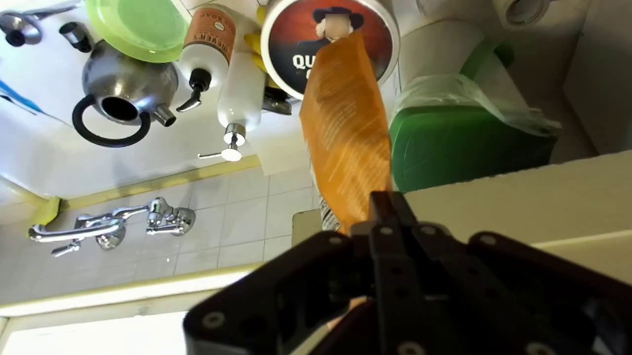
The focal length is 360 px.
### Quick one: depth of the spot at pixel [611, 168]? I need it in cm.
31.4 centimetres, roughly.

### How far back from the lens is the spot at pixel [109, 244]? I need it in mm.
Approximately 906 millimetres.

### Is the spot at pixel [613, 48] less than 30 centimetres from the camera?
nope

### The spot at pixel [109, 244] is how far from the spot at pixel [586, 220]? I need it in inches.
About 38.1 inches apart.

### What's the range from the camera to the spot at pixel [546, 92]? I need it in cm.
That's 67.4 centimetres.

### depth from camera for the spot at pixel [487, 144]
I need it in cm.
Its depth is about 45.1 centimetres.

